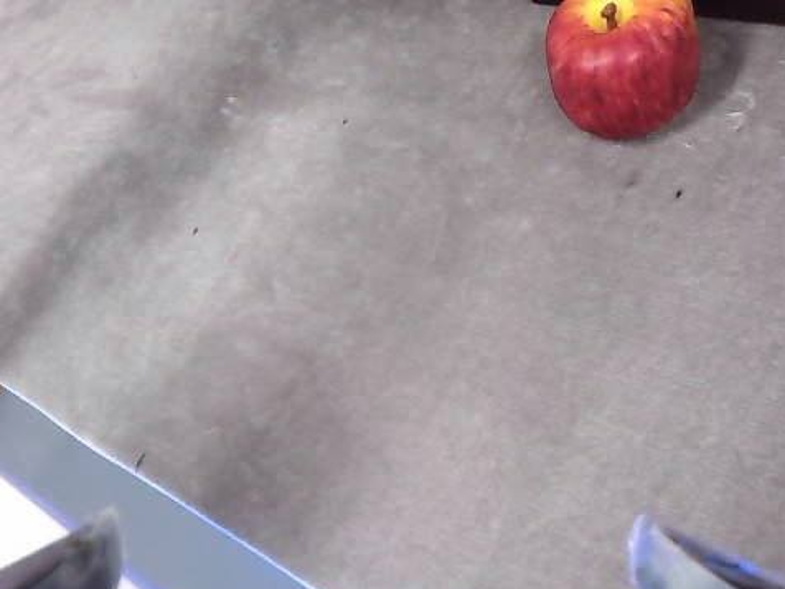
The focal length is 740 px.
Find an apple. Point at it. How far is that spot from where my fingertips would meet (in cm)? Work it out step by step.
Where the fingertips would meet: at (381, 537), depth ≈ 13.4 cm
Apple: at (620, 56), depth ≈ 33.3 cm
Ahead = object depth − fingertip depth = 33.3 − 13.4 = 19.9 cm
Right of the fingertips ≈ 10.6 cm
Down from the fingertips ≈ -17.6 cm
Distance = √(ahead² + right² + down²) = √(19.9² + 10.6² + (-17.6)²) = 28.6 cm
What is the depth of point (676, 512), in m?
0.312
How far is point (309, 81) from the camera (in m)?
0.501
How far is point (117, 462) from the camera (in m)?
0.450
